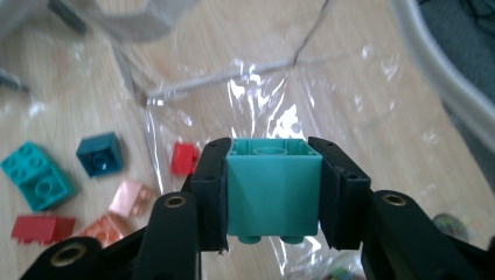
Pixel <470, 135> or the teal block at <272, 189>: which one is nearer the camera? the teal block at <272, 189>
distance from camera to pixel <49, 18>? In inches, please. 11.7 in
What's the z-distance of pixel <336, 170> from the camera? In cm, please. 7.5 cm
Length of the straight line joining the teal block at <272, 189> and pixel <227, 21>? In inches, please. 11.8 in
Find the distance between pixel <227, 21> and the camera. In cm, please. 32.9 cm
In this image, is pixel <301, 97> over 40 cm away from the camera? no
